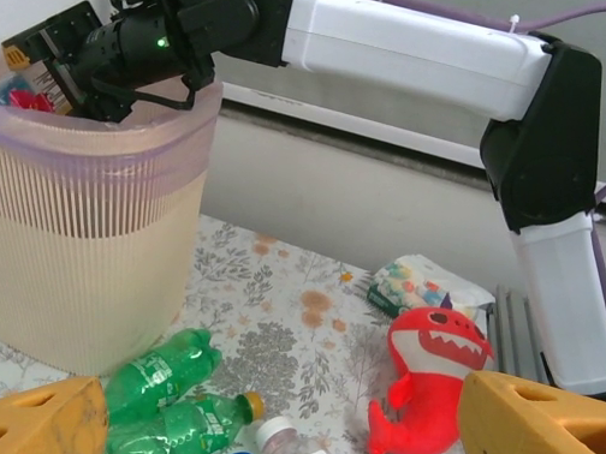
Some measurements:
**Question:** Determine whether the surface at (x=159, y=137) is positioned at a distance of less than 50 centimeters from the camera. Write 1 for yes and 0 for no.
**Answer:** 1

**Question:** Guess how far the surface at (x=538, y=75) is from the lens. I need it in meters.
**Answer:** It's about 0.327 meters away.

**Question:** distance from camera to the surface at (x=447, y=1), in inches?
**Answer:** Close to 27.3 inches.

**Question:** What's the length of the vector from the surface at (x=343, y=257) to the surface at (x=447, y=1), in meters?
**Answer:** Somewhere around 0.489 meters.

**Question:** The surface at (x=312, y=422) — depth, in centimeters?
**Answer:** Approximately 52.5 centimeters.

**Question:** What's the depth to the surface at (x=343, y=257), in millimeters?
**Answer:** Somewhere near 960 millimeters.

